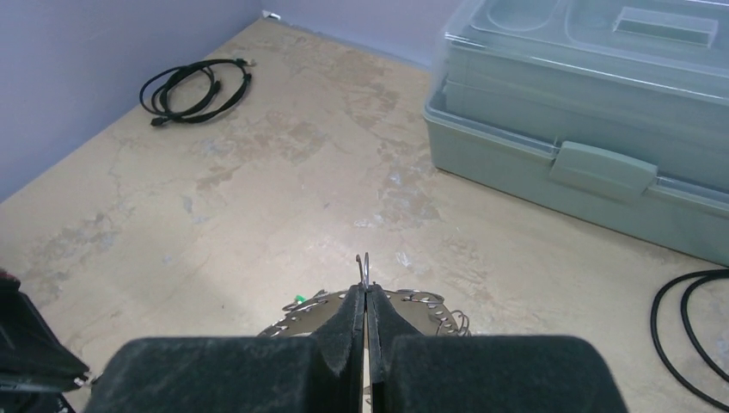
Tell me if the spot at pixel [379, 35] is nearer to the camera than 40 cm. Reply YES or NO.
NO.
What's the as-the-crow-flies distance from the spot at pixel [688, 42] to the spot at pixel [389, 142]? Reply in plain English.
That's roughly 36.9 cm.
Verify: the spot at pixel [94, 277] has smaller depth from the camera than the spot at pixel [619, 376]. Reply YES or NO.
NO.
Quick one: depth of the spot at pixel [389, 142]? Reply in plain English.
I'd say 59.5 cm.
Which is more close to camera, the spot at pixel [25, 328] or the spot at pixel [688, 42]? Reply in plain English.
The spot at pixel [25, 328] is in front.
